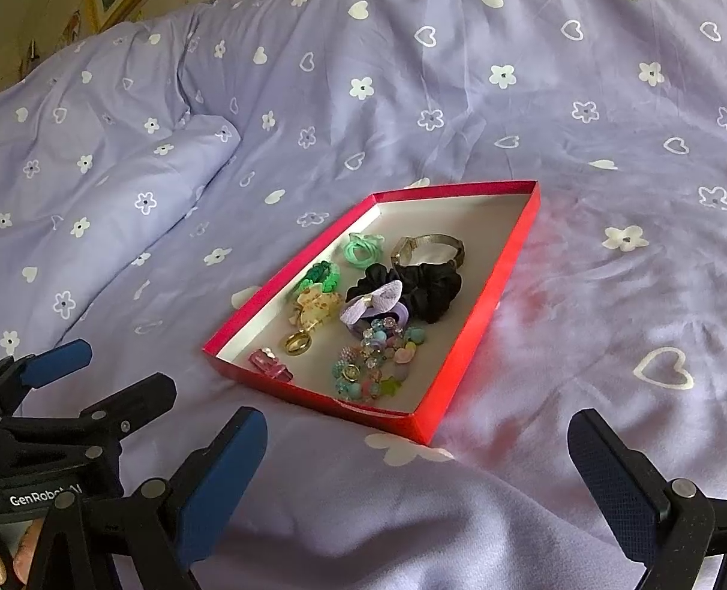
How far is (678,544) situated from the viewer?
37 mm

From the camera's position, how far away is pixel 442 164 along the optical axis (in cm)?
48.0

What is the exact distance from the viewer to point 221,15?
2.164ft

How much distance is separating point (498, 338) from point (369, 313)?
8.9 centimetres

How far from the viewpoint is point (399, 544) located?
110 mm

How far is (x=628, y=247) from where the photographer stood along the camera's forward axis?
24.0 cm

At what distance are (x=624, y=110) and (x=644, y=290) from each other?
37.5 centimetres

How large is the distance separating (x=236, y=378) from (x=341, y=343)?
0.085 metres

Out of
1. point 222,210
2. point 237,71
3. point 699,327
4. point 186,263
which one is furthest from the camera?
point 237,71

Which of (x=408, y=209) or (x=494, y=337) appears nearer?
(x=494, y=337)

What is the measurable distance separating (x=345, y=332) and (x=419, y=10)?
1.745 ft

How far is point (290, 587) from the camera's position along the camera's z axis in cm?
11.2

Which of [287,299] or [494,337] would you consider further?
[287,299]

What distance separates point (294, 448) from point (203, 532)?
10.3 centimetres

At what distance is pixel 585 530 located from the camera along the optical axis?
10.2 centimetres

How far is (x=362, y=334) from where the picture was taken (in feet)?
0.853

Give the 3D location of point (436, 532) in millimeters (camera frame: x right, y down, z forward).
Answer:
(23, 83, 108)

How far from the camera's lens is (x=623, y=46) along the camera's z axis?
0.362 m

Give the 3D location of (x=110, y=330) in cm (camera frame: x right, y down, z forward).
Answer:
(-34.9, 4.4, 41.8)

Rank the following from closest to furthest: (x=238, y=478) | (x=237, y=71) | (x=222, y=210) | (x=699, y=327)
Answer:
1. (x=238, y=478)
2. (x=699, y=327)
3. (x=222, y=210)
4. (x=237, y=71)

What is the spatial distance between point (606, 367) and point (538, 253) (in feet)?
0.436

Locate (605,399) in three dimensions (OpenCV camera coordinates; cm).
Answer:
(11.9, 5.2, 15.0)

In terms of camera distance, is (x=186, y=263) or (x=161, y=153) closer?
(x=186, y=263)
